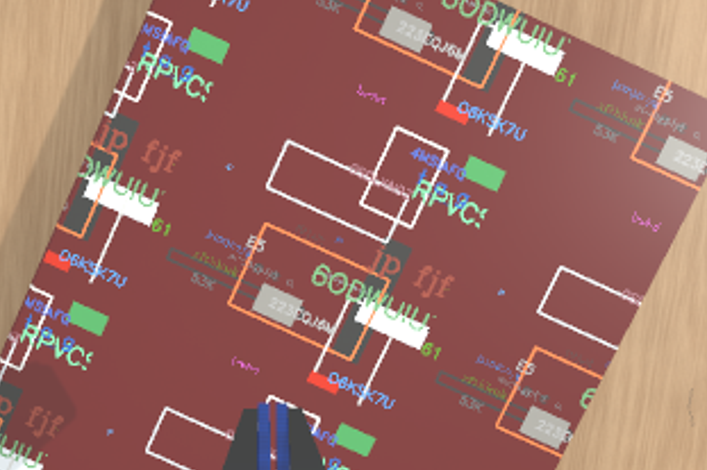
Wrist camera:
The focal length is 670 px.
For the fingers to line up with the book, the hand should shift 1.3 cm right.
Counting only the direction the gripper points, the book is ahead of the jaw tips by 6.1 cm.
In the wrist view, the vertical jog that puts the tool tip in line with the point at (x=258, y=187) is 1.5 cm up.
